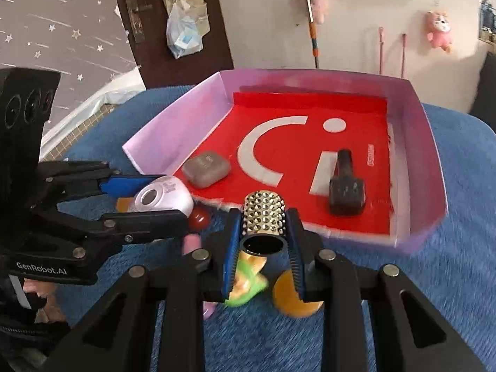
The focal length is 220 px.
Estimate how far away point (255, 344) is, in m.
0.116
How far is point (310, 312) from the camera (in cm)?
11.9
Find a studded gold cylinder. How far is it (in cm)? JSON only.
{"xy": [262, 238], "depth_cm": 11.1}
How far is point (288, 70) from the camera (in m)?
0.306
